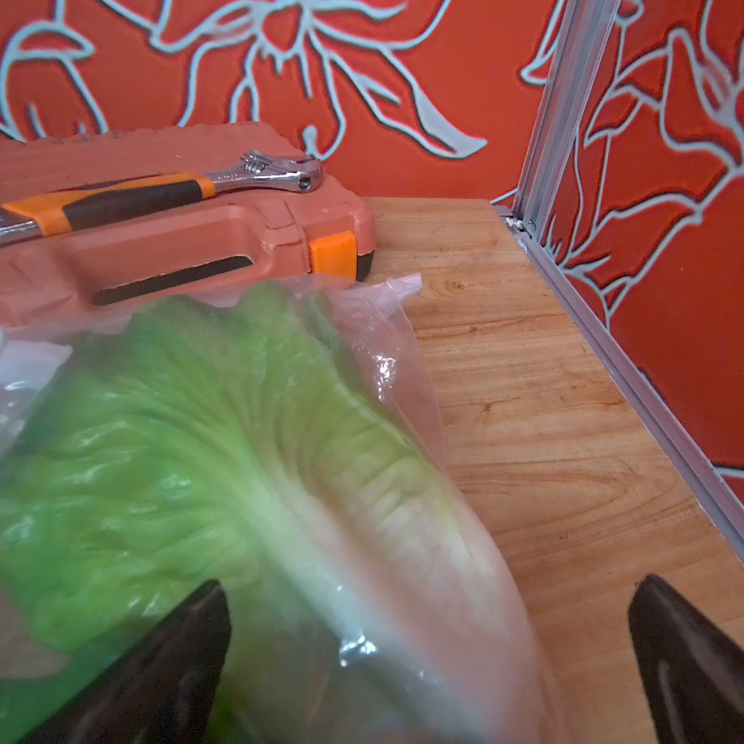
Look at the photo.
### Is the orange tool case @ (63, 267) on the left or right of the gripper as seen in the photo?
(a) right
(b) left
(b) left

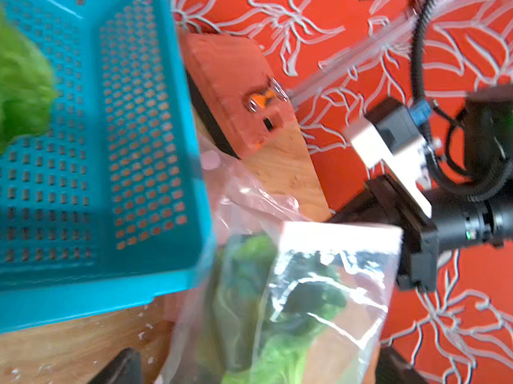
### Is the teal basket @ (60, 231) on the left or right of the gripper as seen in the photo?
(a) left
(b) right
(a) left

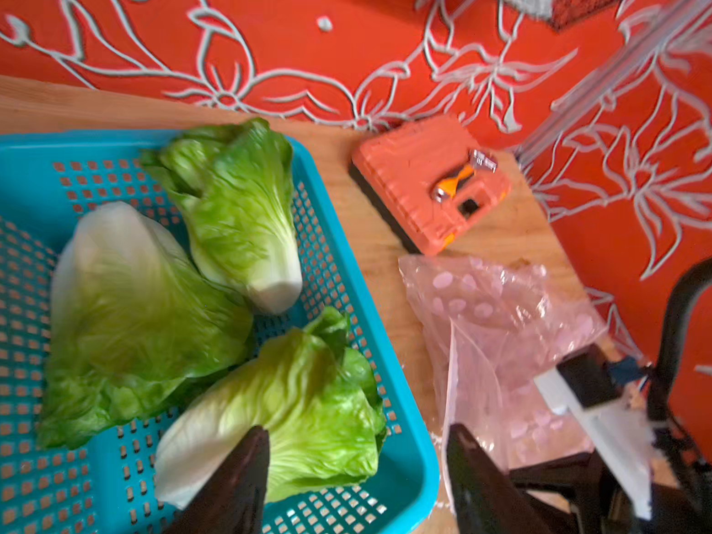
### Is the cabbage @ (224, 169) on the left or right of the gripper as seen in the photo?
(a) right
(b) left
(b) left

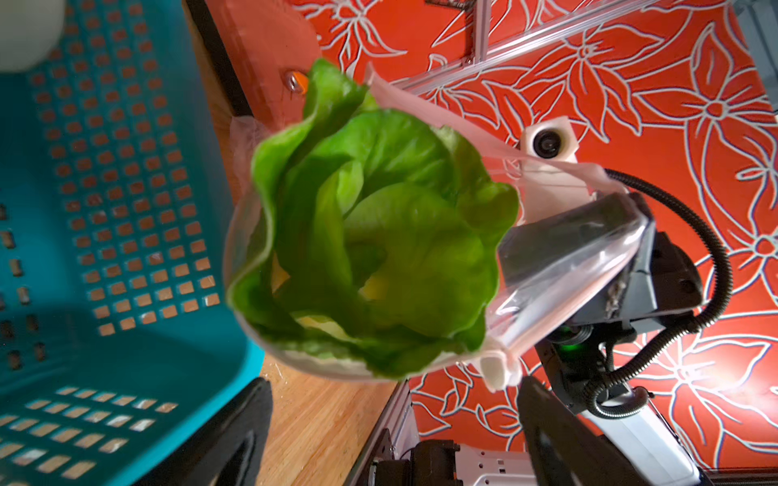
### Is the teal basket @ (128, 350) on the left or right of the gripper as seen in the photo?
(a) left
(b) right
(a) left

